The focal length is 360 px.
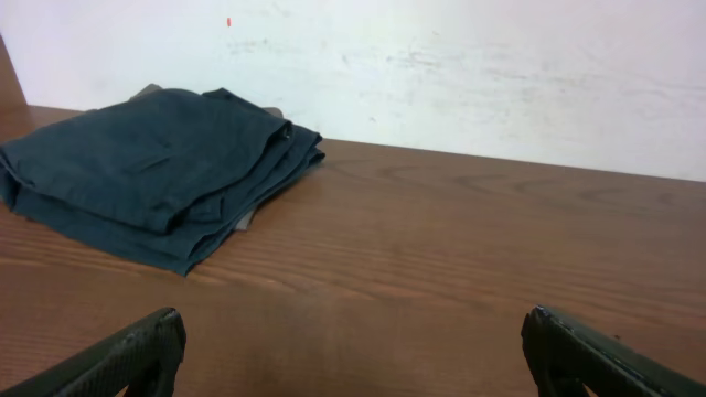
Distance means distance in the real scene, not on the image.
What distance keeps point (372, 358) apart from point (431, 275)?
0.116 m

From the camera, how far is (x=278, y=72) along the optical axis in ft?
1.832

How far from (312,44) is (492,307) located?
43.5 centimetres

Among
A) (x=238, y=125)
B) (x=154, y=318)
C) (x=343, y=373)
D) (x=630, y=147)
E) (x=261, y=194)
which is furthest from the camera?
(x=630, y=147)

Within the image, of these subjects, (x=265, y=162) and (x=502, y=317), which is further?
(x=265, y=162)

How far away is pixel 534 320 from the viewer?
0.089 metres

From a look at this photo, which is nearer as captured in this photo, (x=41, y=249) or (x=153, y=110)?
(x=41, y=249)

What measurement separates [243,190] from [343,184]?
5.62 inches

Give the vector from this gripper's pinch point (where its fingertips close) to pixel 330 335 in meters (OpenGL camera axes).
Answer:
(-0.019, -0.075, -0.191)

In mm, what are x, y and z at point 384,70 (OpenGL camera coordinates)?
(45, 200, -551)

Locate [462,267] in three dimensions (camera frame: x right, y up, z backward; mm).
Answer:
(112, -71, -373)

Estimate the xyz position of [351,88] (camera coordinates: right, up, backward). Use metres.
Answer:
(-0.006, 0.176, -0.568)

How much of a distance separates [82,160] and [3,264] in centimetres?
11.6

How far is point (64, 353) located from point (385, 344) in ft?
0.757

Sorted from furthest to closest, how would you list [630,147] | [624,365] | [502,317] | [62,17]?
[630,147] > [62,17] > [502,317] > [624,365]

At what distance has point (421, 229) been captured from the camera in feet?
1.384

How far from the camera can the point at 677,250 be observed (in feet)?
1.459

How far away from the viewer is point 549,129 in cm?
59.1

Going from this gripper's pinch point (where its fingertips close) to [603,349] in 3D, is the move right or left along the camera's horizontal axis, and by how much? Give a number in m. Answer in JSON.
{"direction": "right", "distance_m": 0.050}

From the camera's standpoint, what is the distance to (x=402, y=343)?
28.7 centimetres

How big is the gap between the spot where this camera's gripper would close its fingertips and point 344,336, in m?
0.206

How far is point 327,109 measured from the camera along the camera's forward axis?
1.925ft

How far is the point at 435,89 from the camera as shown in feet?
1.848

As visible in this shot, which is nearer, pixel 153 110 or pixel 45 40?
pixel 153 110

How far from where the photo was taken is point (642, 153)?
0.608m

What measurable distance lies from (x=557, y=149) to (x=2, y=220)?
751 mm

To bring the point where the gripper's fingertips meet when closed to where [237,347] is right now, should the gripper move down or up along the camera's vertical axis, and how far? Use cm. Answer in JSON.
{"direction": "down", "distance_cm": 7.8}
